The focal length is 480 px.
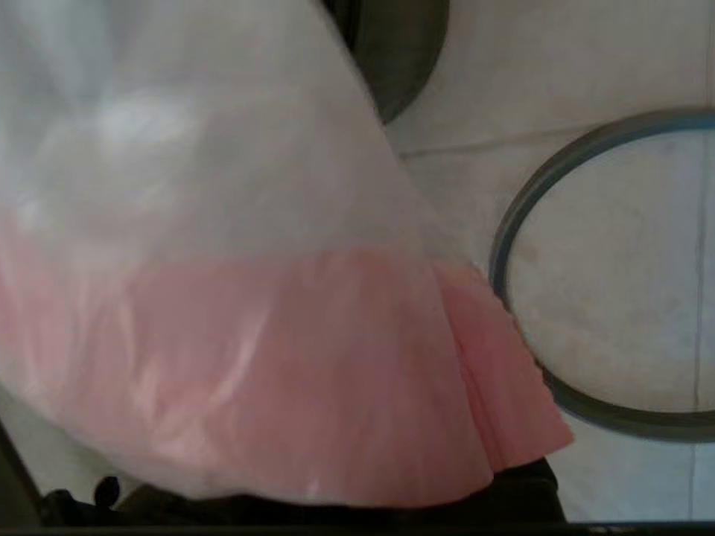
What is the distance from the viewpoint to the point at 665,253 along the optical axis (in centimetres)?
34.0

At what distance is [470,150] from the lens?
0.36 m

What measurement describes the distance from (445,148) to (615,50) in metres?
0.12

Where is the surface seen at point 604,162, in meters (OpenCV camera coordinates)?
(0.170, -0.073, 0.329)

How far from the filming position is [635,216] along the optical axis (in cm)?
33.7

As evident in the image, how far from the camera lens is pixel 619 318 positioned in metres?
0.37

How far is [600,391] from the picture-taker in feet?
1.32

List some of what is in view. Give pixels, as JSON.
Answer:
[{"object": "new bag", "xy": [209, 298]}]

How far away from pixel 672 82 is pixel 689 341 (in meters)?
0.19

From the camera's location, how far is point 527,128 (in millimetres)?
337

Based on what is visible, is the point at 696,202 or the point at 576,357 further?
the point at 576,357

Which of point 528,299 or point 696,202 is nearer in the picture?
point 696,202

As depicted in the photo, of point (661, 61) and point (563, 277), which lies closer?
point (661, 61)

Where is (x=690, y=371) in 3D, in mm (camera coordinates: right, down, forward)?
(259, 80, 370)

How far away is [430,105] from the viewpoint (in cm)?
35.3

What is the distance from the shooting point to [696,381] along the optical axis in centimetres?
37.2

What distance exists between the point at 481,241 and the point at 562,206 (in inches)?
2.59

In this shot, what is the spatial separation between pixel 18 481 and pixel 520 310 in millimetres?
866
